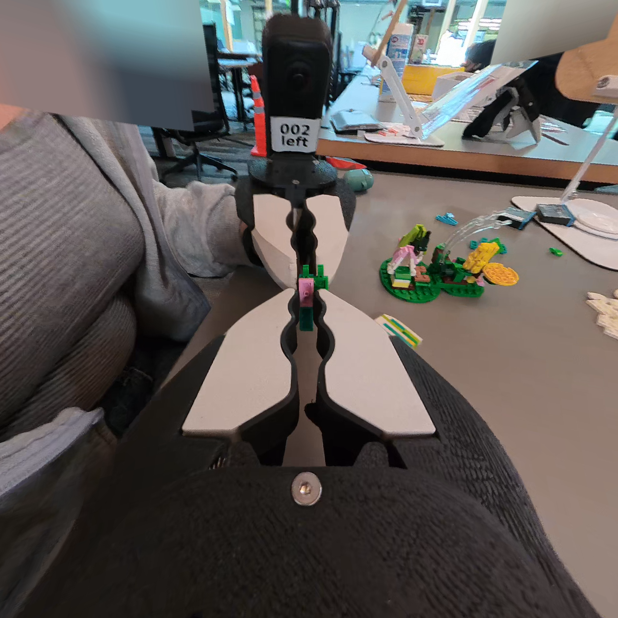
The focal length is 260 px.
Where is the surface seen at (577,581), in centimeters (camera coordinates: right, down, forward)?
(13.3, 13.5, 12.9)

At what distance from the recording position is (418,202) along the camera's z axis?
45.6cm

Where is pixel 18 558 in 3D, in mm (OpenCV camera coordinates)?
(-168, 145, 150)

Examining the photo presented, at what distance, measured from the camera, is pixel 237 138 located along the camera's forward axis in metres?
3.601

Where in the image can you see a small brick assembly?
(307, 295)

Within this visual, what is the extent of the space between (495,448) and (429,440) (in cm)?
1.4

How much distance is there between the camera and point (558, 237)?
0.380 meters

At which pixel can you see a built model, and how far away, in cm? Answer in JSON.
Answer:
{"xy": [444, 271], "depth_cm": 27.5}

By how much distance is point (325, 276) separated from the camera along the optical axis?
14.5 cm

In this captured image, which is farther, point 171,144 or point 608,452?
point 171,144

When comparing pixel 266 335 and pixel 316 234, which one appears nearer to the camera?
pixel 266 335

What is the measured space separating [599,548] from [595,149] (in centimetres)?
51.8

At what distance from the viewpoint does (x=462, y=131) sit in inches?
26.42

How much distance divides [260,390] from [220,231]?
24.7 cm

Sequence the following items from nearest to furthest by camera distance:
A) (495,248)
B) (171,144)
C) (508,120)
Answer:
1. (495,248)
2. (508,120)
3. (171,144)

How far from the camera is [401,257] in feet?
0.864

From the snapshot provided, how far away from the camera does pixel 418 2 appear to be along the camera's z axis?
4.514 meters

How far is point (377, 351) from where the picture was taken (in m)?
0.088

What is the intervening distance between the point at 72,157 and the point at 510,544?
29.8cm
